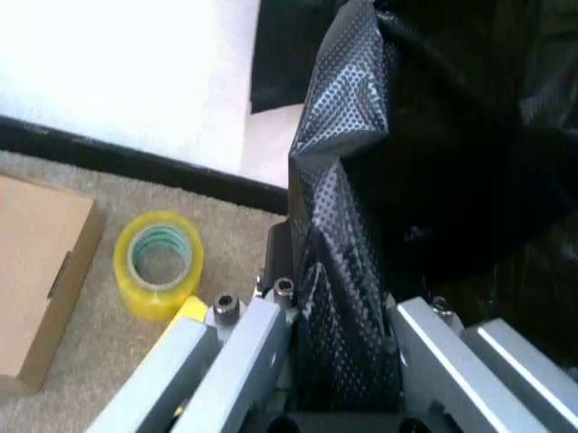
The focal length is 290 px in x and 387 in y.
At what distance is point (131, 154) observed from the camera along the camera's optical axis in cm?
49.6

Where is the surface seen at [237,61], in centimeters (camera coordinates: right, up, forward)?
(-7.1, 16.6, 41.6)

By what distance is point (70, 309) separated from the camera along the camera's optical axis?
1.291 ft

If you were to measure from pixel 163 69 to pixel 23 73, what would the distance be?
0.631 ft

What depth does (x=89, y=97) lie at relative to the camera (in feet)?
1.417

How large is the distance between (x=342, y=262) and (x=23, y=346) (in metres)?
0.398

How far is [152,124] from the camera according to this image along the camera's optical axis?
471mm

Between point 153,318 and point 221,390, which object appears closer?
point 221,390

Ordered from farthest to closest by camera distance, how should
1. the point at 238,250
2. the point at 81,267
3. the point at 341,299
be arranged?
the point at 238,250 → the point at 81,267 → the point at 341,299

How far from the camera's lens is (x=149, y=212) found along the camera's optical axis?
50.7cm

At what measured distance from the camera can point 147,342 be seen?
0.406 metres

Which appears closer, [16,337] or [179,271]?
[16,337]

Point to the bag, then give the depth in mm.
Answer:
(348, 298), 86 mm

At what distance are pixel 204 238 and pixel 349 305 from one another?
1.524 feet

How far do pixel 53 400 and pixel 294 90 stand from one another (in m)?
0.408

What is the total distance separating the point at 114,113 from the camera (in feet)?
1.489

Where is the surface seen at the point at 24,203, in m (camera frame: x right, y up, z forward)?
(-0.356, 0.014, 0.391)

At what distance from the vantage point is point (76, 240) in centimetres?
39.0
